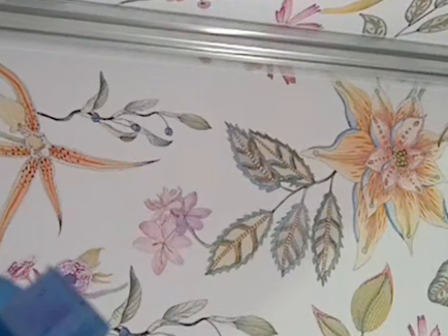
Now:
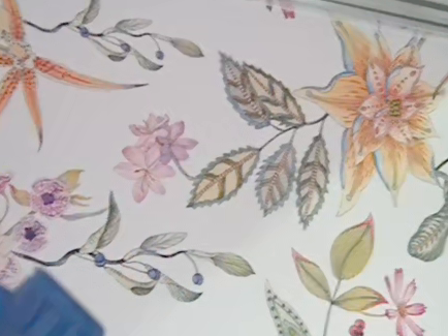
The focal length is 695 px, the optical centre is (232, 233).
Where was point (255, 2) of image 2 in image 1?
[256, 72]
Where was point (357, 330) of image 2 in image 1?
out of view
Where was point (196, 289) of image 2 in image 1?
out of view
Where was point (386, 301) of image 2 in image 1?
out of view
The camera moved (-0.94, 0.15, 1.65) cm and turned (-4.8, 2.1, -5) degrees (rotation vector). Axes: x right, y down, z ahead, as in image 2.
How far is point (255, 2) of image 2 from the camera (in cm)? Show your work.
Match in image 1: (256, 72)
Lens distortion: small, but non-square pixels can throw off triangulation
Depth by eye ≈ 81.0 cm
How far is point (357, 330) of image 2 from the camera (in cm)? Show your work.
Match in image 1: out of view, so can't triangulate
Depth by eye ≈ 79.8 cm
